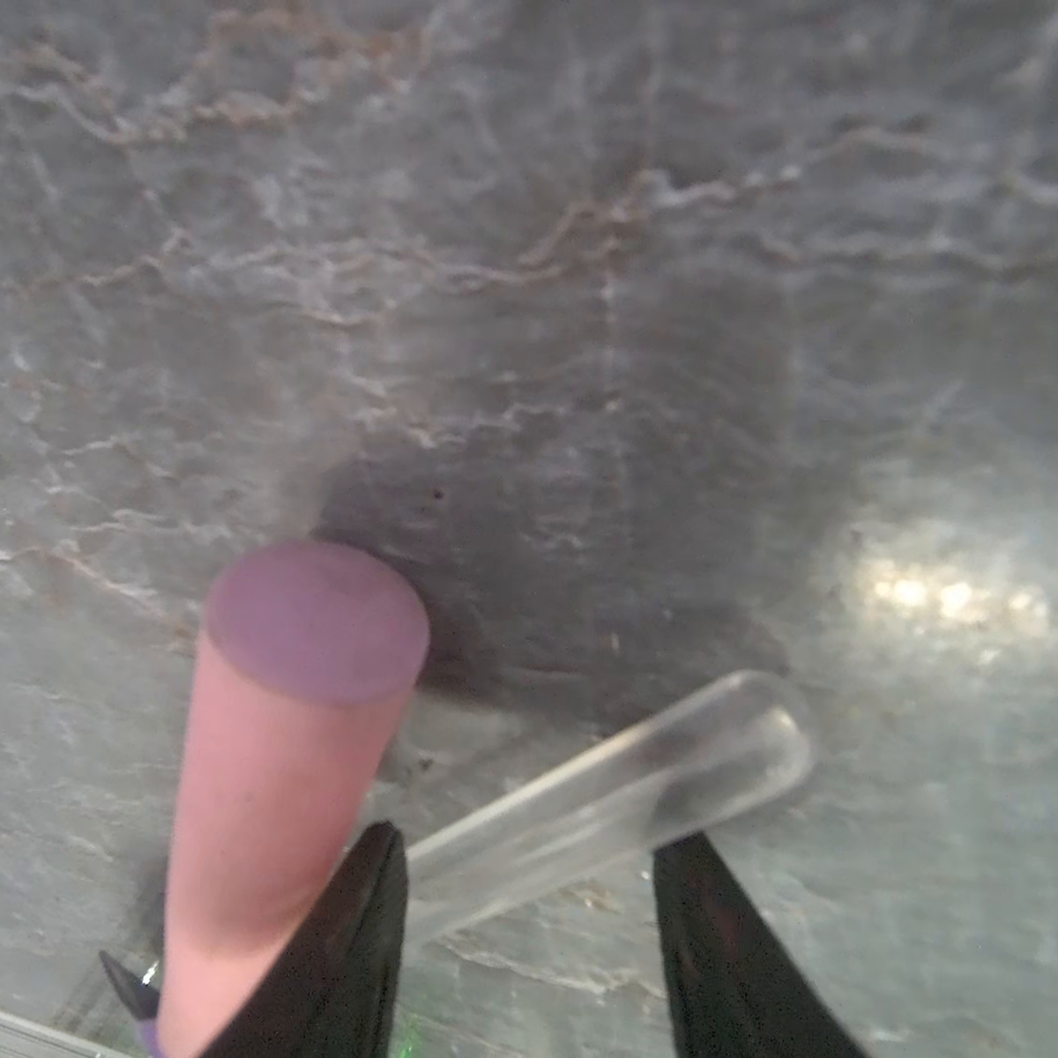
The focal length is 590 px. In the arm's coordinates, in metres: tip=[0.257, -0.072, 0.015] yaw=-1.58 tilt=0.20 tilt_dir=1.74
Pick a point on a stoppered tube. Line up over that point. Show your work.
Stoppered tube: pixel (314, 626)
Going straight down, the gripper lands at: (525, 823)
Offset right in the image ≈ -0.022 m
Offset up in the image ≈ 0.048 m
Image right, in the arm's axes = (cos(yaw), sin(yaw)) = (cos(-1.58), sin(-1.58)) = (-0.009, -1.000)
Image up, in the arm's axes = (-sin(yaw), cos(yaw)) = (1.000, -0.009)
Move = offset right · image right + offset up · image up = -0.022 · (-0.009, -1.000) + 0.048 · (1.000, -0.009) = (0.048, 0.022) m
Target = tip + move = (0.257, -0.072) + (0.048, 0.022) = (0.305, -0.050) m
Distance to move = √(0.048² + 0.022²) = 0.053 m
Lined up before the move (within 0.02 m)? 0.053 ≥ 0.02, so no
